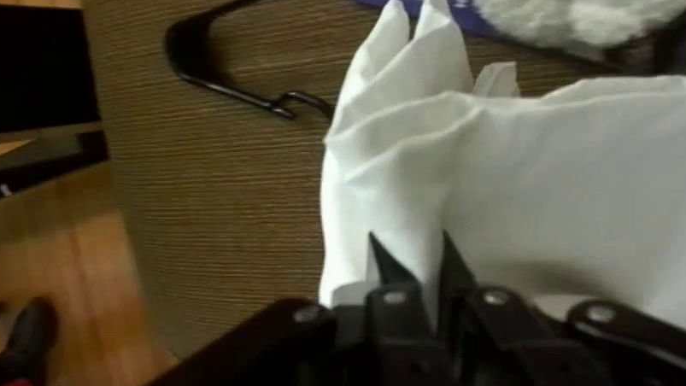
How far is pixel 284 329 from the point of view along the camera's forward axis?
0.373 feet

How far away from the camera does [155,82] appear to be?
468 millimetres

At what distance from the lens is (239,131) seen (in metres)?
0.44

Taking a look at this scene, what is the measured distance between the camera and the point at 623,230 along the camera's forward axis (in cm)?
18.7

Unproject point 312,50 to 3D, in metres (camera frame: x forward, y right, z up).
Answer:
(0.398, -0.020, 0.090)

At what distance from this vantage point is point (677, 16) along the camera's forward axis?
29.1 centimetres

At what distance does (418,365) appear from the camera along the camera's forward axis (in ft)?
0.32

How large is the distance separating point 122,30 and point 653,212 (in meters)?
0.41

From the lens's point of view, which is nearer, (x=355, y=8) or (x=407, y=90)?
(x=407, y=90)

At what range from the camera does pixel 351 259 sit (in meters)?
0.17

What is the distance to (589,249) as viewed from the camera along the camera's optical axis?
0.19 m

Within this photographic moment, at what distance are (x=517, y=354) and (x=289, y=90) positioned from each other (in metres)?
0.33

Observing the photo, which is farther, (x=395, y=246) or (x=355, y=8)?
(x=355, y=8)

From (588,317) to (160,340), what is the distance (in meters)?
0.47

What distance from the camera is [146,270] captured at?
0.52m

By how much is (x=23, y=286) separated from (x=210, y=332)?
1361mm

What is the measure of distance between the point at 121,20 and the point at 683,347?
1.489 ft

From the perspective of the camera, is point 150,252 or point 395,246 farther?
point 150,252

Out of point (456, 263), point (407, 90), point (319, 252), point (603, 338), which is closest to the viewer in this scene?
point (603, 338)

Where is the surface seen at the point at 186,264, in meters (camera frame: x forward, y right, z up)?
(0.492, -0.125, -0.057)

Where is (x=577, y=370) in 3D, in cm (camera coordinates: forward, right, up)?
(9.9, 3.6, -2.7)

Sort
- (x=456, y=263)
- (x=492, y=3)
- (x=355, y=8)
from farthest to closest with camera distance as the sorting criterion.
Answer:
(x=355, y=8)
(x=492, y=3)
(x=456, y=263)

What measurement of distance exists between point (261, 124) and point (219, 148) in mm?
43
